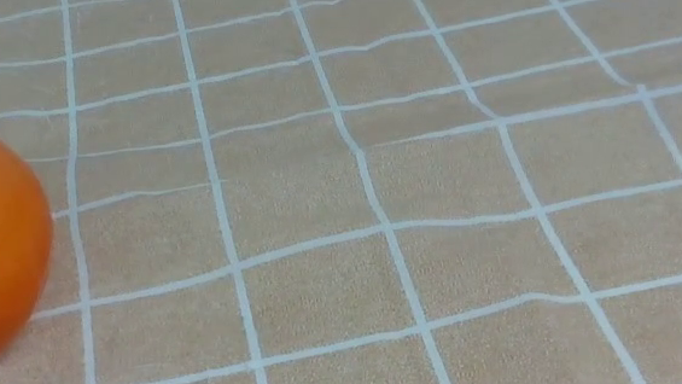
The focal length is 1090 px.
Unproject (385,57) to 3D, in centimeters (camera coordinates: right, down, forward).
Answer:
(1.6, -5.0, 42.1)

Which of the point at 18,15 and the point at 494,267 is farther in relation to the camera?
the point at 18,15

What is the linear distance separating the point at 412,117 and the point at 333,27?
7.4cm

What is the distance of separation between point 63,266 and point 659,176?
18.6cm

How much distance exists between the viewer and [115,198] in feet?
1.192

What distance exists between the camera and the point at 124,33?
1.507ft

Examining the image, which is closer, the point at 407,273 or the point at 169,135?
the point at 407,273

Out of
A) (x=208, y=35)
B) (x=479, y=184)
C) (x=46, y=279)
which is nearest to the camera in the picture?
(x=46, y=279)

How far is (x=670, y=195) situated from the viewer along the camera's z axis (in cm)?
34.1

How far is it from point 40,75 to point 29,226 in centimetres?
15.8

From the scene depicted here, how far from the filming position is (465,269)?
0.323 m

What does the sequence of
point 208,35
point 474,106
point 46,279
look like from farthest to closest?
point 208,35 > point 474,106 > point 46,279

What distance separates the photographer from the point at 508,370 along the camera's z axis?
0.960ft

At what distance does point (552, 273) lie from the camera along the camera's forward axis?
0.319 meters

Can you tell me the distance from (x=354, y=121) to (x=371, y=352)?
113 mm

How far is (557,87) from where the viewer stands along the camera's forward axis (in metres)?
0.393

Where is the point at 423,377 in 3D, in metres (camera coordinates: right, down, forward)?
(0.022, 0.049, 0.293)

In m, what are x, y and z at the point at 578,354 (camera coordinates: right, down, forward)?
(0.062, 0.043, 0.294)

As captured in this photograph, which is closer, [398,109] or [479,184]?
[479,184]

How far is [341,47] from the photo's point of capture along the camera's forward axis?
43.0 cm

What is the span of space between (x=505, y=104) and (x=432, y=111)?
24 mm

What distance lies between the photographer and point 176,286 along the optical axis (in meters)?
0.328
